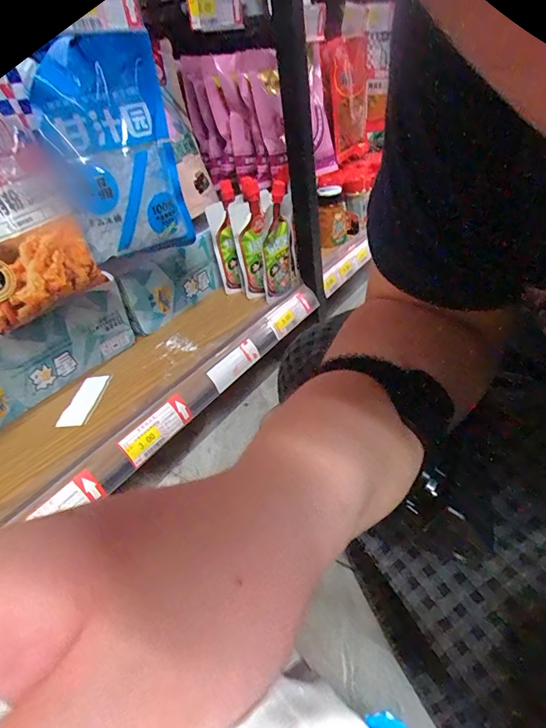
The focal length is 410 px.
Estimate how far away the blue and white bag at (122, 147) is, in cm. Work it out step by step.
Edges: (77, 33), (130, 254)
Real size ≈ 25.4 cm
Size in pixels = √((130 - 77)² + (254 - 33)²) = 227 px
Distance = focal length × real size / size in pixels = 410 × 25.4 / 227 = 45.9 cm
